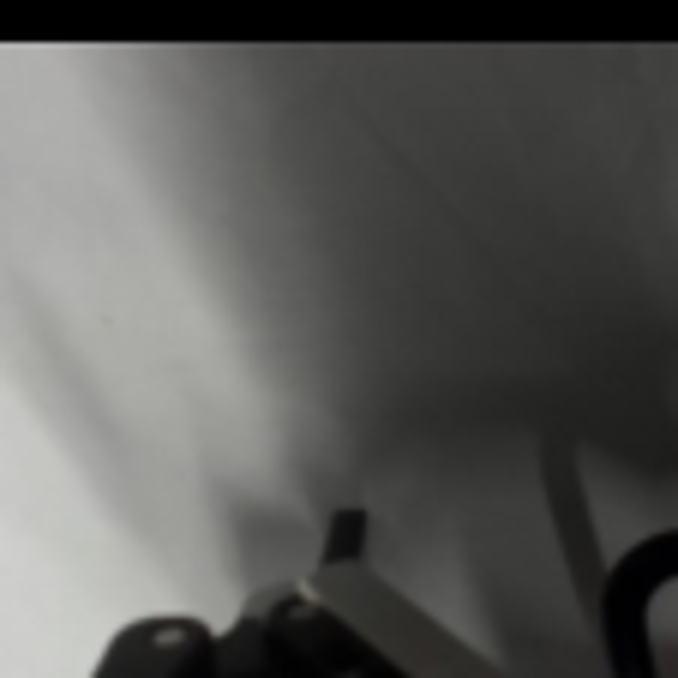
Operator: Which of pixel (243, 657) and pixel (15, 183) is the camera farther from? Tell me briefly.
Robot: Pixel (15, 183), it's more distant.
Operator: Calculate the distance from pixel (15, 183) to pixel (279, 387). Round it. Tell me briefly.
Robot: About 7cm, straight-line.
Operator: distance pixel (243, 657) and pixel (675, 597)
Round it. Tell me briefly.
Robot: About 10cm apart.
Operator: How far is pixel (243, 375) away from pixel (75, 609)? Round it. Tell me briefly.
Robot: Approximately 7cm.
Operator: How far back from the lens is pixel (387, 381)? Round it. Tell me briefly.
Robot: It's about 15cm away.
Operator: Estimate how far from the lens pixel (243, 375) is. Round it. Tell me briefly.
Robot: Depth: 16cm.
